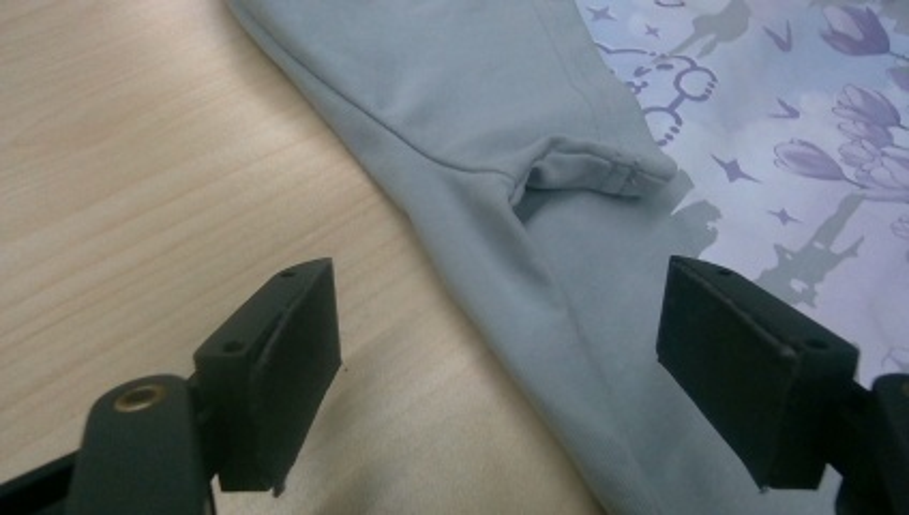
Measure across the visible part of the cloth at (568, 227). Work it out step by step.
True size ≈ 7.1 cm
Edge pixels: (464, 306), (665, 155)
Apparent size = sqrt((665 - 464)^2 + (306 - 155)^2) = 251 px
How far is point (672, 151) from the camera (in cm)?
15.6
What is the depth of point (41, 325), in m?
0.121
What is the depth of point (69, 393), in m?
0.112
